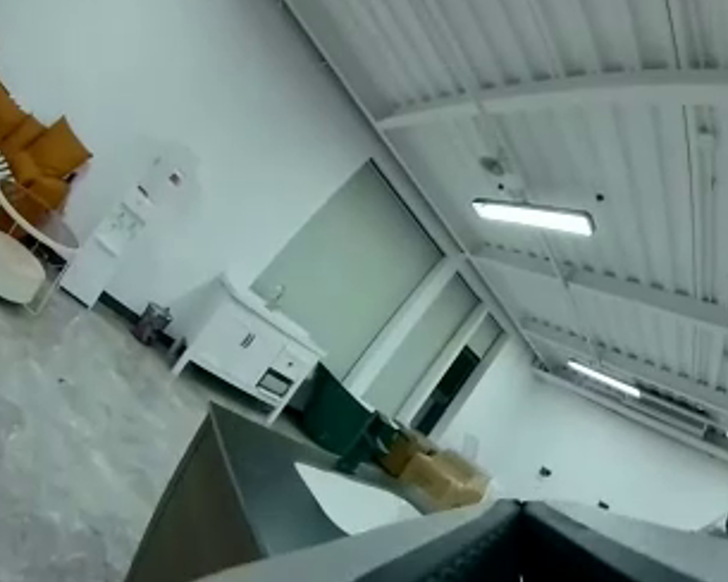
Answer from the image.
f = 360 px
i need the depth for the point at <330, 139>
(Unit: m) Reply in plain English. Somewhere near 3.57 m.
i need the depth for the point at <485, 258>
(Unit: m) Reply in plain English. Somewhere near 4.24 m.
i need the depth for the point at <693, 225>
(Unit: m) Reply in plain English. Somewhere near 1.68 m.
